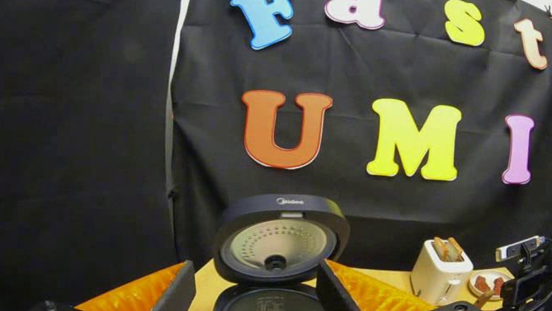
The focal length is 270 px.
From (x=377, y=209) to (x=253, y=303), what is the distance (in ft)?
1.790

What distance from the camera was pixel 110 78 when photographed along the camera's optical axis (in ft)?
2.204

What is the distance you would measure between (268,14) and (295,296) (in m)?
1.016

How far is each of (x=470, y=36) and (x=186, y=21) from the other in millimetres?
1129

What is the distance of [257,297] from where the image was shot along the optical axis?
43.3cm

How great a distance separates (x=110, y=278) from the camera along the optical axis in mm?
704

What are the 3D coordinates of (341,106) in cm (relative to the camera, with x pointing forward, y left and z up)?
(86.8, -22.4, 18.8)

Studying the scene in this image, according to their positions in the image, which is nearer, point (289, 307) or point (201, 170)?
point (289, 307)

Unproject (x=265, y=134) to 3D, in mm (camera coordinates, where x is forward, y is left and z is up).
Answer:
(912, 37, 85)

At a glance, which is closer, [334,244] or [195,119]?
[334,244]

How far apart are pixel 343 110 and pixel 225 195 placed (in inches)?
21.22

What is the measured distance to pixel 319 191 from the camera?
86.4 centimetres

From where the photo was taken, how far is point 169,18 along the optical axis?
2.710 feet

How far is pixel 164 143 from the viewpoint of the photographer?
0.919 meters

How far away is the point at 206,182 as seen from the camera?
95.1 centimetres

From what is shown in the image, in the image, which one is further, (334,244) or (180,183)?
(180,183)

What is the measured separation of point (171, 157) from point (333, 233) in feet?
2.536

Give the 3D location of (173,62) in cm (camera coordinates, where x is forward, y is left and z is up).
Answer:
(91.3, 39.6, 41.3)

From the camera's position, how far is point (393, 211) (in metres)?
0.799

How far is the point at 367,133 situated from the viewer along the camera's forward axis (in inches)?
33.09

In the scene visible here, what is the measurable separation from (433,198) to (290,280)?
620 millimetres
